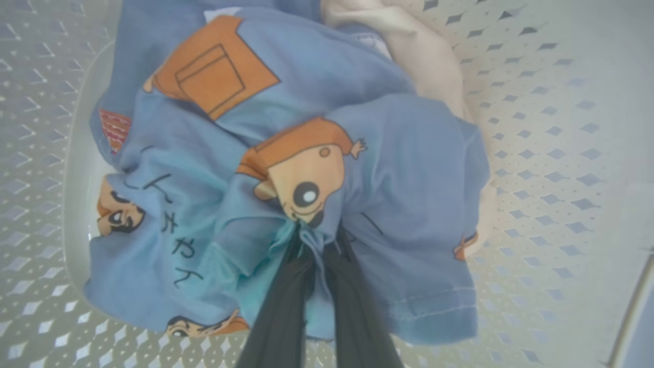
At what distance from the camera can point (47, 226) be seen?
0.11m

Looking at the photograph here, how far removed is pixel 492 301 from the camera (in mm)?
141

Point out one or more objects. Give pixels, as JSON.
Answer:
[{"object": "light blue garment", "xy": [409, 154]}]

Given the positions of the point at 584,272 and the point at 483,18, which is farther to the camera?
the point at 584,272

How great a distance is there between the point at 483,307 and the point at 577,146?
0.10 meters

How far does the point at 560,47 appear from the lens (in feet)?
0.29

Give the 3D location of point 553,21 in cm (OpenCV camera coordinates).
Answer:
(7.8, -5.4, 8.2)

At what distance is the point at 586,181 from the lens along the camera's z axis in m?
0.11

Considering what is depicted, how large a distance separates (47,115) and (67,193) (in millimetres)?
41

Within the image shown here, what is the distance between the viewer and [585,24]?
79 mm

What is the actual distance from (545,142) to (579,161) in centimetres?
1.6

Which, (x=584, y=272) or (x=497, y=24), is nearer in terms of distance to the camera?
(x=497, y=24)

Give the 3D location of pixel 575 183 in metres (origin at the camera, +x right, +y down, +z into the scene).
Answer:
(0.117, 0.003, 0.114)

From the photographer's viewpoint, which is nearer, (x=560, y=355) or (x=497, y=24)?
(x=497, y=24)

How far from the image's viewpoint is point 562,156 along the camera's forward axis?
11.6cm

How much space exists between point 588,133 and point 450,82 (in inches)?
2.61

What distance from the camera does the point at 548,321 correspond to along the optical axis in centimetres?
11.8

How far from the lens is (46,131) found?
0.345 feet
